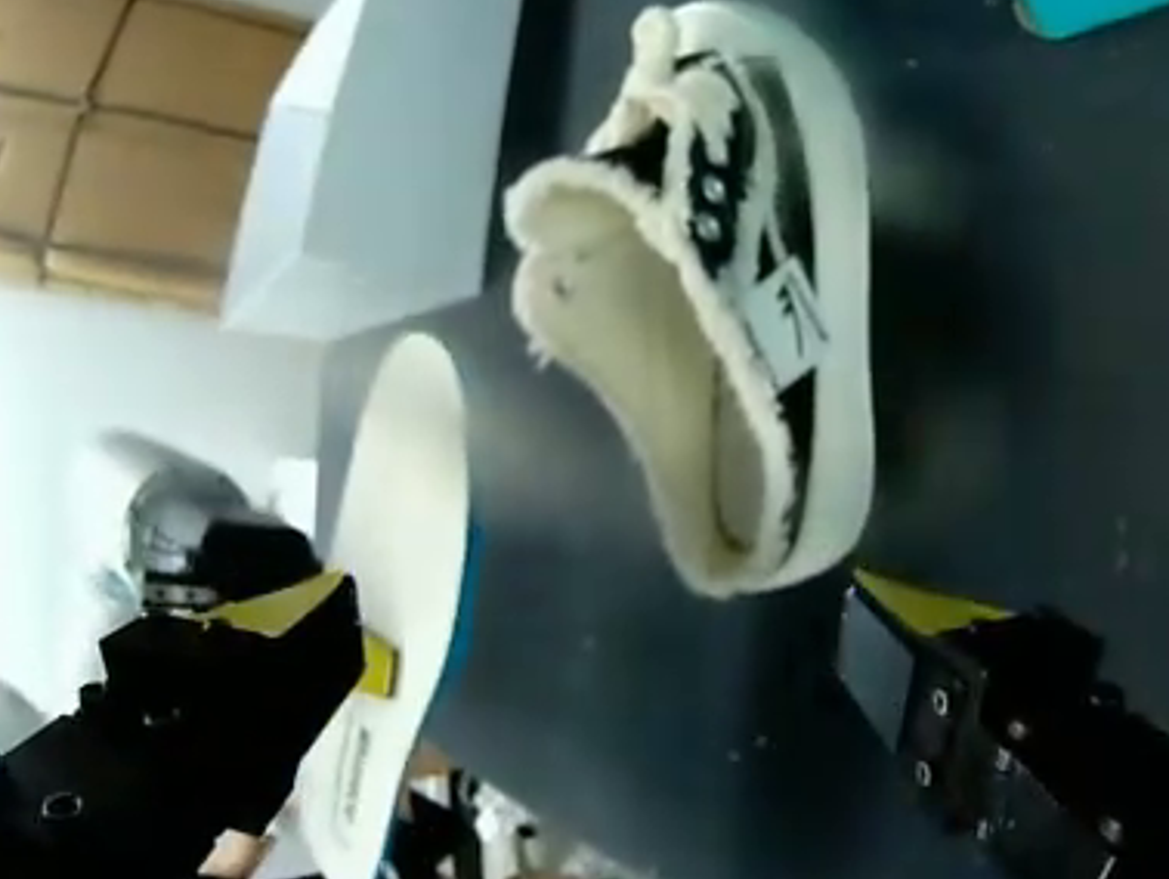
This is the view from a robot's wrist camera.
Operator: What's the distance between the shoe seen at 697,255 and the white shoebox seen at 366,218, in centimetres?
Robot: 31.1 cm
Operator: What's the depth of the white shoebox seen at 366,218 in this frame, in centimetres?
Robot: 42.4 cm
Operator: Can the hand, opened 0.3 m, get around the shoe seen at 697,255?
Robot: yep
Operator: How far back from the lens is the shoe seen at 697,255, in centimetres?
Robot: 18.5 cm
